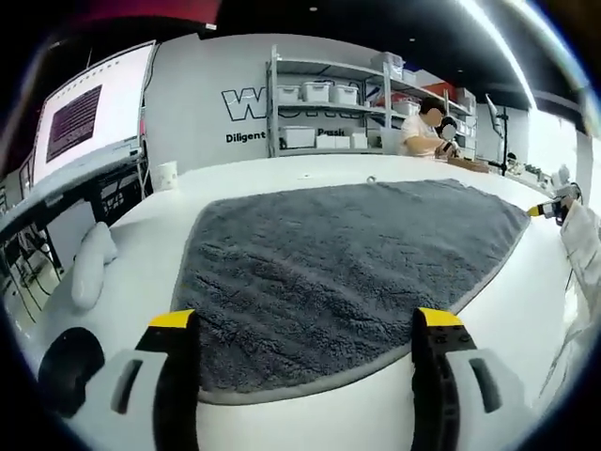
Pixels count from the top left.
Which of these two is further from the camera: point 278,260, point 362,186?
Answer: point 362,186
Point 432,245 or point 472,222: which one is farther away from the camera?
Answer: point 472,222
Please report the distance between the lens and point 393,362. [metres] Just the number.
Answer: 0.084
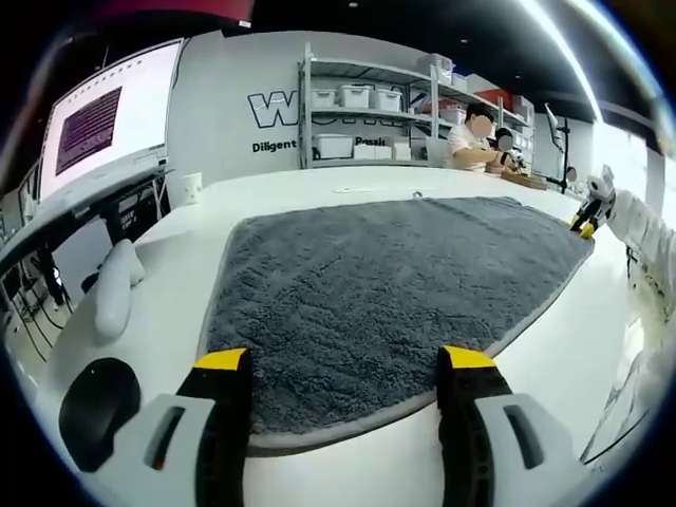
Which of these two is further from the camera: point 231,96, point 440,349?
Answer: point 231,96
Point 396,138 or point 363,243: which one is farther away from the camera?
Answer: point 396,138
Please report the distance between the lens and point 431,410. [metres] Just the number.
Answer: 0.087
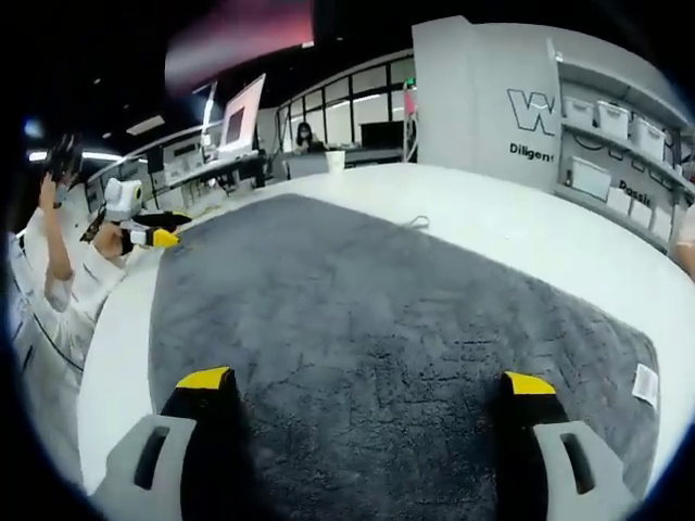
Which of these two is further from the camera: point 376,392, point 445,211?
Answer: point 445,211
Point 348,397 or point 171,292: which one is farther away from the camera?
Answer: point 171,292
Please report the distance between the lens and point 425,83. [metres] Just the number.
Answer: 1.971
